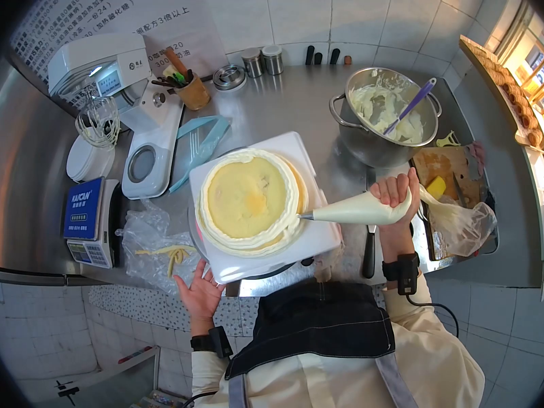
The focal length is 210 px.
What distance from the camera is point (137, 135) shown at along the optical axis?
648mm

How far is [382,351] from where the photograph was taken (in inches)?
6.36

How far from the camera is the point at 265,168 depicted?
1.233 feet

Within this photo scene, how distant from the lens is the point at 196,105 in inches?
25.78

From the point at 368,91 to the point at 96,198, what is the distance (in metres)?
0.921

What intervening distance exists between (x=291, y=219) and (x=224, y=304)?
1.156 meters

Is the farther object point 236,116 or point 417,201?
point 236,116

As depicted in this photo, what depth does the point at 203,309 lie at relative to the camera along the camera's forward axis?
1.316 ft

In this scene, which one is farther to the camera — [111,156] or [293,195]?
[111,156]

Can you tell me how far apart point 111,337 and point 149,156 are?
1.938m

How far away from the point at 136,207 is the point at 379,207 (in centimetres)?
84.6

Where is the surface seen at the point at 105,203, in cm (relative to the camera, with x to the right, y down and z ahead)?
(-58.7, -0.3, 56.1)

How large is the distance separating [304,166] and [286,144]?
67 millimetres

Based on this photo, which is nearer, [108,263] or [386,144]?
[386,144]

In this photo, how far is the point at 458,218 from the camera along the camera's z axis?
236 mm

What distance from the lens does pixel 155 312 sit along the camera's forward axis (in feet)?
4.186

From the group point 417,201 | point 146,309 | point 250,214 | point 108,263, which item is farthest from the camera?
point 146,309

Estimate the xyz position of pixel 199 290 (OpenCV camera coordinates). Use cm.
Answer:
(-16.4, 19.1, 41.7)

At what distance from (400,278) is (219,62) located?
86.8 centimetres

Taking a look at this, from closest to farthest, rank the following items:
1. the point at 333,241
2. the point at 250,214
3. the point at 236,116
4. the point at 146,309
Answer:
the point at 250,214 < the point at 333,241 < the point at 236,116 < the point at 146,309

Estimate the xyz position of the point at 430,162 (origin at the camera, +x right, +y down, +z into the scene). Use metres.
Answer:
(0.499, -0.135, 0.514)

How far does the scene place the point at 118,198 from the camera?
0.636 metres

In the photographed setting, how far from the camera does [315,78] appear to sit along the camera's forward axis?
0.742 m
